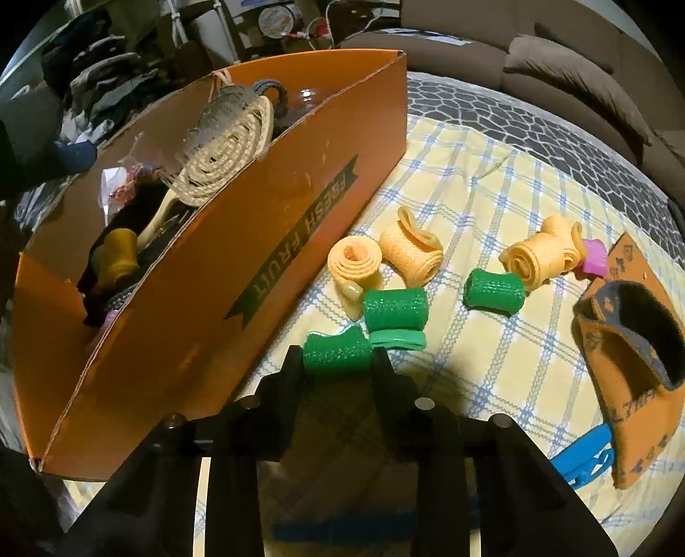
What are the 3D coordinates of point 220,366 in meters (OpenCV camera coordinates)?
(-0.046, 0.033, 0.095)

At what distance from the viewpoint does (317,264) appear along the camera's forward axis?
0.14 m

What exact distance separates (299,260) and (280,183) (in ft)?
0.14

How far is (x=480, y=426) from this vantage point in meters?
0.07

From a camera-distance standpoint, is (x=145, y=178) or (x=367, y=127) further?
(x=145, y=178)

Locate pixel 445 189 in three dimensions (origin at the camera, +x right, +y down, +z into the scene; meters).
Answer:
(0.079, -0.069, 0.171)

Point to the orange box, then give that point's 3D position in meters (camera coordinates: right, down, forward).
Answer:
[240,257], at (-0.030, -0.009, 0.080)

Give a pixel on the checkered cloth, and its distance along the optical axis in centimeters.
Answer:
(484, 373), 11.1 centimeters

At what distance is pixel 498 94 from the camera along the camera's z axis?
0.908ft

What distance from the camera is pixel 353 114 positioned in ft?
0.33

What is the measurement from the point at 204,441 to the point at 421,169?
0.21 metres

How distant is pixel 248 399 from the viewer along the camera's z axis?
0.258 feet

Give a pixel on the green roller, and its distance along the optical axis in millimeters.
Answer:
(335, 353), 110 millimeters

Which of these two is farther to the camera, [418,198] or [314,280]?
[418,198]

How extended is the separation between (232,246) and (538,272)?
144 millimetres

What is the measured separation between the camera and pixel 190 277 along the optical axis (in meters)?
0.06

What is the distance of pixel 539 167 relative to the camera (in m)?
0.18

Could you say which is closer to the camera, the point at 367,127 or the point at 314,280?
the point at 367,127

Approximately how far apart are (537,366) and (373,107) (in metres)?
0.16

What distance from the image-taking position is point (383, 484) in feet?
0.30
